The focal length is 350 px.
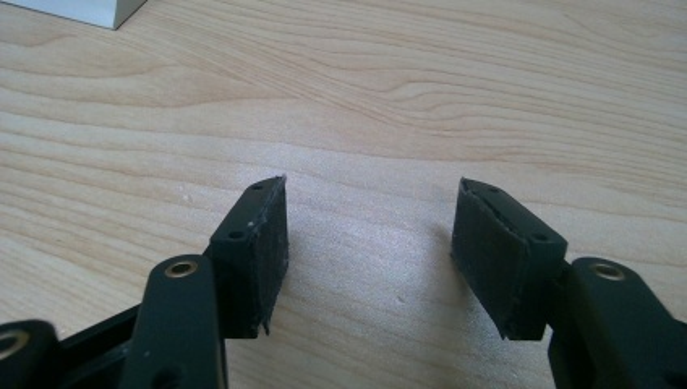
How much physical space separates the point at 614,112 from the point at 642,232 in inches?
2.03

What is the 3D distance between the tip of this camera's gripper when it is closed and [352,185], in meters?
0.015

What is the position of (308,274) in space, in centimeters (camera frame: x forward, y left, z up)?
(10.4, 1.0, -2.3)

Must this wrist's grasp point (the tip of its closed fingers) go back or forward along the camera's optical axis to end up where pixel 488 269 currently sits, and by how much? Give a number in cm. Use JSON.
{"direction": "back", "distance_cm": 3.4}

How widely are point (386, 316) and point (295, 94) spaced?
0.293 feet

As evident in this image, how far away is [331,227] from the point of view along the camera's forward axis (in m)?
0.112

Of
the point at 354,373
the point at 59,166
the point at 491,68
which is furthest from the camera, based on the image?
the point at 491,68

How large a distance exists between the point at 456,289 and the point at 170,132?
4.41 inches

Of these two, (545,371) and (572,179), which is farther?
(572,179)

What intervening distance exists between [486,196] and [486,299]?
2.4 cm

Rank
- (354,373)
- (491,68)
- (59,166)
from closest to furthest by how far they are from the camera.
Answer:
(354,373) < (59,166) < (491,68)

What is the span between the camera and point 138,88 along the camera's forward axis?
0.140 metres

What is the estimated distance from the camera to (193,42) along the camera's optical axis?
153 millimetres

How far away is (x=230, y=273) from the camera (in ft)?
0.222

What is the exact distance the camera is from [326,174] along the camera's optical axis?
12.1 cm

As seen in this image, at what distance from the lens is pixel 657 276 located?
106 mm

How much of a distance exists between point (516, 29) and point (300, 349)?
0.533 feet

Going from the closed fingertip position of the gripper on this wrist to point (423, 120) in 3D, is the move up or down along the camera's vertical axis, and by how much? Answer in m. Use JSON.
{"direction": "up", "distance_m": 0.037}

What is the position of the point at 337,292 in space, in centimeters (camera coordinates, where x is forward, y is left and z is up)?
(10.2, 0.1, -2.8)

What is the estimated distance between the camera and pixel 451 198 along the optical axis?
117 millimetres

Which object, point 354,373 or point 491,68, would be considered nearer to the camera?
point 354,373

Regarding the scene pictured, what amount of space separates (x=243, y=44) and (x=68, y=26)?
0.272 feet

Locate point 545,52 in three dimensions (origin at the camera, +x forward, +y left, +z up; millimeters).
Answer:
(153, -89, 63)

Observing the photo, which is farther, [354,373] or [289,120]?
[289,120]

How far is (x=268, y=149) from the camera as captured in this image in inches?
4.94

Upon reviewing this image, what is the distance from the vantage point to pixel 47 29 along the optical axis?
15.8 centimetres

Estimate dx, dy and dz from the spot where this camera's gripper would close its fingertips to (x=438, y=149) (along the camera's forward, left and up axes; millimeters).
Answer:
(14, -26, 25)
